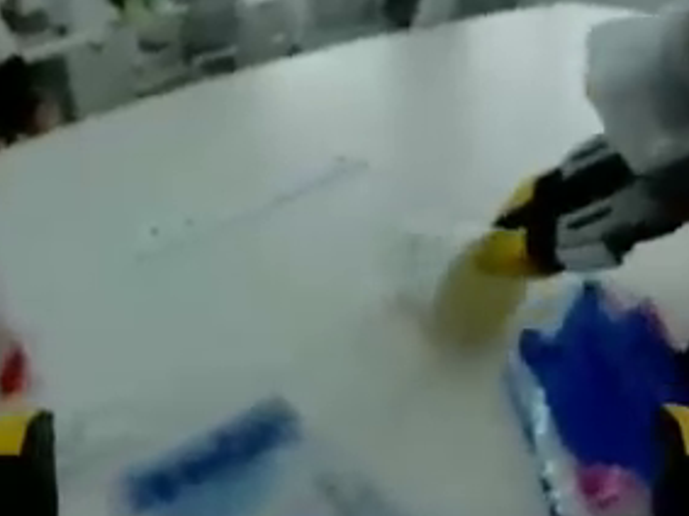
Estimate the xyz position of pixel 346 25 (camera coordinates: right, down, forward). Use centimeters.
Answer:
(1.1, -117.7, 244.4)

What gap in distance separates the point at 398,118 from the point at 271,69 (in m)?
0.487

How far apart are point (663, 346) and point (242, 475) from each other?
0.752 ft

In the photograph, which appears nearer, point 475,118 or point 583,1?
point 475,118

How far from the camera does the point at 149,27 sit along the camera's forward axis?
2.739m

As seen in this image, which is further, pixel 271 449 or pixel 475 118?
pixel 475 118

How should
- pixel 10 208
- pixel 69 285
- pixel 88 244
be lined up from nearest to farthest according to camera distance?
pixel 69 285 < pixel 88 244 < pixel 10 208

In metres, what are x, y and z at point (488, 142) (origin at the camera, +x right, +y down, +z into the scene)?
(0.166, -0.131, 0.570)

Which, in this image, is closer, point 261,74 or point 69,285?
point 69,285

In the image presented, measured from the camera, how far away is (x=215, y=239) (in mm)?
442

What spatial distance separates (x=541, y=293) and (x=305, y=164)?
318 millimetres

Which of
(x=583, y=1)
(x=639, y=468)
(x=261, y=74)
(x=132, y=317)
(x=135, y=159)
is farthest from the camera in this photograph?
(x=583, y=1)

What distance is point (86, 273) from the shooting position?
0.414m

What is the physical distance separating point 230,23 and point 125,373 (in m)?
2.790

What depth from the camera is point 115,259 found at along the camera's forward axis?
0.431 meters

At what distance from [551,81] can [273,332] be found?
677 millimetres

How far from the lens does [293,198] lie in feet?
1.633

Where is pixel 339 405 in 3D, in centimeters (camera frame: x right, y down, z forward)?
(-0.3, 8.1, 27.6)

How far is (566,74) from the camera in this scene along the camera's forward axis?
2.645 ft

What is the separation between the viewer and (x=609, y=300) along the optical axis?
0.274 metres

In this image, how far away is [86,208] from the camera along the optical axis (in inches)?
20.94

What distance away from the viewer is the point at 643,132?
0.591ft

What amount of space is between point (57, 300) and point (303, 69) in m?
0.773
